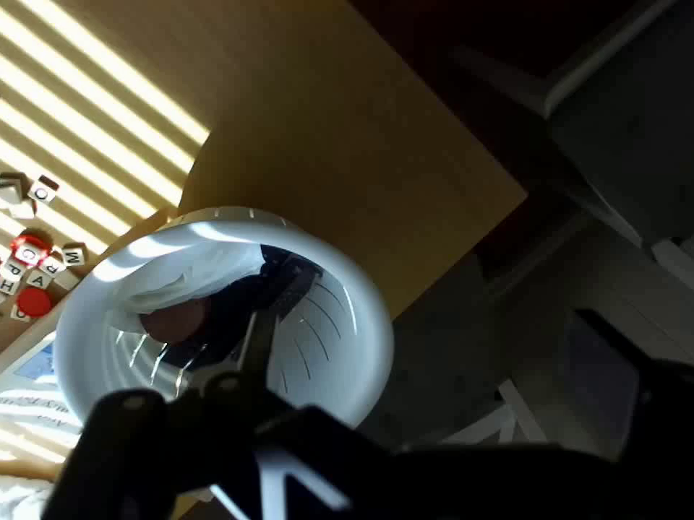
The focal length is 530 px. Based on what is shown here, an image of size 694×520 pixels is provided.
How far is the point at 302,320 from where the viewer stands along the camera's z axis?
57.7 centimetres

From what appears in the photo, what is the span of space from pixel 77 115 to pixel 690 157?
117.9cm

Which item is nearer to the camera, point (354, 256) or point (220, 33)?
point (220, 33)

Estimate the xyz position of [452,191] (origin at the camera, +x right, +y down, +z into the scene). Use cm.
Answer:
(11.1, -7.3, 56.5)

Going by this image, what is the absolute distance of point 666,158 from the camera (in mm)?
1138

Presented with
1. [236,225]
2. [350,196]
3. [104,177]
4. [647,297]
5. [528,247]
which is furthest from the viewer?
[528,247]

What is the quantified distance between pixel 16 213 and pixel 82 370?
0.161 meters

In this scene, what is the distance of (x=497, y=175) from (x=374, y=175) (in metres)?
0.134

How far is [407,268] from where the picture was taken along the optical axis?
604 millimetres

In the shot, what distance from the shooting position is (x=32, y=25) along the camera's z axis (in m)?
0.412

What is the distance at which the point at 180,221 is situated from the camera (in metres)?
0.491

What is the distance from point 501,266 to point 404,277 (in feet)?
4.205

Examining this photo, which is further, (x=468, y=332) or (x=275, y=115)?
(x=468, y=332)

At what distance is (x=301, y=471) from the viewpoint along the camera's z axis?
85mm

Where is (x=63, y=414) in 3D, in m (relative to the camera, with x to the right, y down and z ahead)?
(-0.323, 0.176, 0.590)

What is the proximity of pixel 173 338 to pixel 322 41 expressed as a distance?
329 mm

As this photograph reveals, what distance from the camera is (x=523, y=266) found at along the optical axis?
5.724 ft

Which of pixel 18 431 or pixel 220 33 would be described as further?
pixel 18 431

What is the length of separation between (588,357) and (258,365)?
0.090 metres

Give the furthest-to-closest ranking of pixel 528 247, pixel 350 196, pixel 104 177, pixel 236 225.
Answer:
pixel 528 247 → pixel 350 196 → pixel 104 177 → pixel 236 225

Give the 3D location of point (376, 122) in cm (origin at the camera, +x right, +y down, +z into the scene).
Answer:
(2.8, -13.2, 51.1)

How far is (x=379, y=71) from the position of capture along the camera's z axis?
487 millimetres

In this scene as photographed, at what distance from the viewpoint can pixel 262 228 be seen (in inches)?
16.42
